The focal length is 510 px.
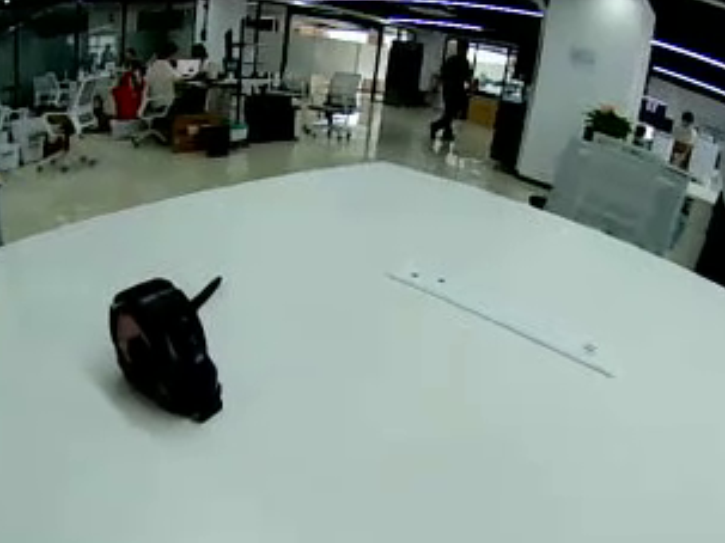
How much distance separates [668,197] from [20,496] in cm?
210.6

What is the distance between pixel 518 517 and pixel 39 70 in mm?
6542

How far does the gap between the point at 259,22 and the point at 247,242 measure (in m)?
6.020

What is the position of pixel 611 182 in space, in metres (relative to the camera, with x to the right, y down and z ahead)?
(1.001, -0.390, 1.856)

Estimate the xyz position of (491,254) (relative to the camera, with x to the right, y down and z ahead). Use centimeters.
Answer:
(19.7, -2.9, 75.8)

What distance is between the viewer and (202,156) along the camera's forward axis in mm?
4383

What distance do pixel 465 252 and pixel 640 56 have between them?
5.208m

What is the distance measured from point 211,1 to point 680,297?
21.138ft

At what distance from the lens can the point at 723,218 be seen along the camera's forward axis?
83.20 inches

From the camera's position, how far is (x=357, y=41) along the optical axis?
19.497 feet

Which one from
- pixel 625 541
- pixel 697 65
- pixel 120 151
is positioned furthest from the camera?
pixel 697 65

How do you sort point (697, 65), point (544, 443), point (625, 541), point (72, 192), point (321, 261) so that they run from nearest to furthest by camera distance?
point (625, 541), point (544, 443), point (321, 261), point (72, 192), point (697, 65)

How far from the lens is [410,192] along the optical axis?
1.051 m

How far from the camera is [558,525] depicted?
287mm

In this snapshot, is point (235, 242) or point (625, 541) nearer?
point (625, 541)

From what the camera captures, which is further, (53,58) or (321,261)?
(53,58)

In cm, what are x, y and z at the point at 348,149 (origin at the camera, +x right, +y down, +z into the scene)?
(-13.4, -121.6, 490.8)

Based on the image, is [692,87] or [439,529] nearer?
[439,529]

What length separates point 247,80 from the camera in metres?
5.252

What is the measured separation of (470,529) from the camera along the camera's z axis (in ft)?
0.915

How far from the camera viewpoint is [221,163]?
4143mm

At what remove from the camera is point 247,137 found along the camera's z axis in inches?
191.14

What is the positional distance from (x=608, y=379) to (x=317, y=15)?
6457 mm
